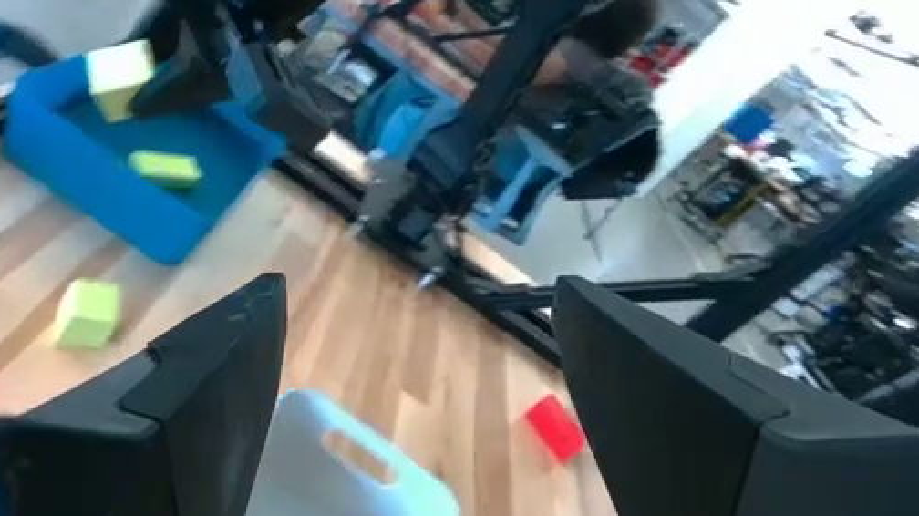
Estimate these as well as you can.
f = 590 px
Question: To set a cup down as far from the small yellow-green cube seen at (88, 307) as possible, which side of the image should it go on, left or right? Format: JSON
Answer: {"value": "right"}

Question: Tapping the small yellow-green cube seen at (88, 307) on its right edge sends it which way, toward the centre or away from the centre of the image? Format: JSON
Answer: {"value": "away from the centre"}

